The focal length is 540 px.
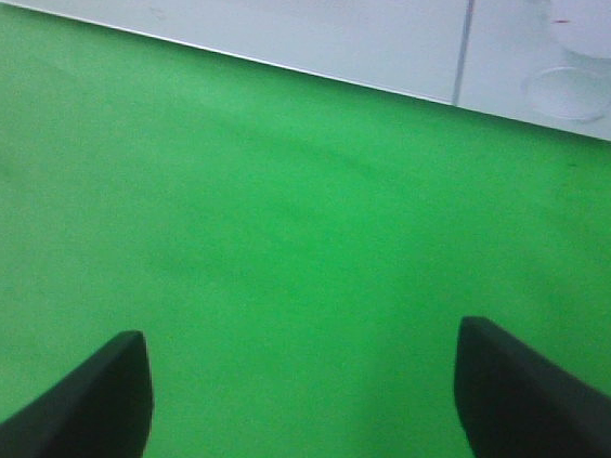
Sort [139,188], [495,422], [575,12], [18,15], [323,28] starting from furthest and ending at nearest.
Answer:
[18,15]
[139,188]
[323,28]
[575,12]
[495,422]

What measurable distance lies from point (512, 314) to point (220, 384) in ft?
0.457

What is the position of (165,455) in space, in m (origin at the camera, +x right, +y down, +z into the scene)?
(-0.065, 0.104, 0.252)

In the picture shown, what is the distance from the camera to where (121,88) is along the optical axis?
0.329 m

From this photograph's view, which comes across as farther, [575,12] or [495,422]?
[575,12]

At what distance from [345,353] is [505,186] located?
4.48 inches

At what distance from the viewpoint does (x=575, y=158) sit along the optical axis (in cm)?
27.0

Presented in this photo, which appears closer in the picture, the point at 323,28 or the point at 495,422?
the point at 495,422

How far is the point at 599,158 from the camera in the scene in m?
0.268

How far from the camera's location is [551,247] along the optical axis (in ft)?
0.847

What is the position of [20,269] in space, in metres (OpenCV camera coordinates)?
(-0.157, 0.022, 0.296)

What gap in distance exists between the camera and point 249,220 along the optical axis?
0.935 feet

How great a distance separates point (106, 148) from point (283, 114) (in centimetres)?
10.6

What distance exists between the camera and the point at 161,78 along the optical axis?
0.326 metres

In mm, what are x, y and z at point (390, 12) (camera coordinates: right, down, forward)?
(34, -86, 216)

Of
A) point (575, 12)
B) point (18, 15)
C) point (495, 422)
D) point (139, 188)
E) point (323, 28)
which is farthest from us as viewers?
point (18, 15)

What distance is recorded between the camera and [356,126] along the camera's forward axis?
11.60 inches

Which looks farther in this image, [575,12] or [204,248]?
[204,248]

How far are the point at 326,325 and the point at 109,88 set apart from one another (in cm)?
19.7

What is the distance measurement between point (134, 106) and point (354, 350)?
193 mm

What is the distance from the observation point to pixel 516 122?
280 mm

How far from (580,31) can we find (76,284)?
254 mm

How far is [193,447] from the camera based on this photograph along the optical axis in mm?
251
